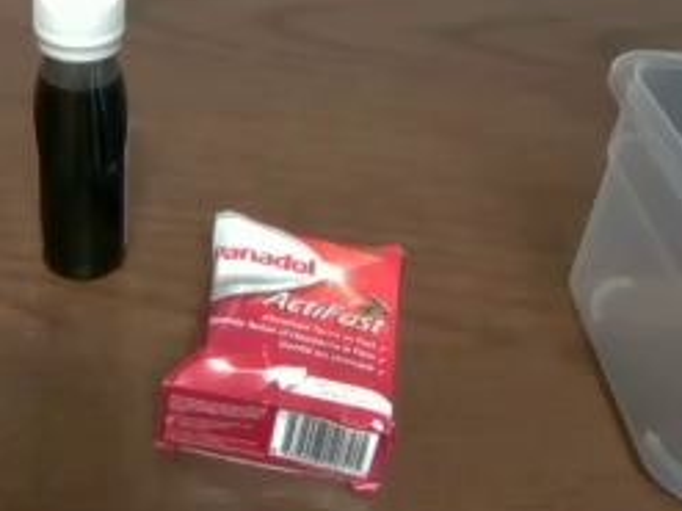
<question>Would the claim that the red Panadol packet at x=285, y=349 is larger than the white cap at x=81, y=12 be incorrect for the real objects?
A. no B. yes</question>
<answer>A</answer>
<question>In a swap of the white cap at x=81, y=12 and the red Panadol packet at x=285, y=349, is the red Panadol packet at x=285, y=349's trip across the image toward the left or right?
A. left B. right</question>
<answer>A</answer>
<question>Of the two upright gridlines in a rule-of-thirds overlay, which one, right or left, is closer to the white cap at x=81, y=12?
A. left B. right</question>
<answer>A</answer>
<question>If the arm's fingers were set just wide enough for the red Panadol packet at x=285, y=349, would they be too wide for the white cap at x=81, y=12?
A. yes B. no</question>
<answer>A</answer>
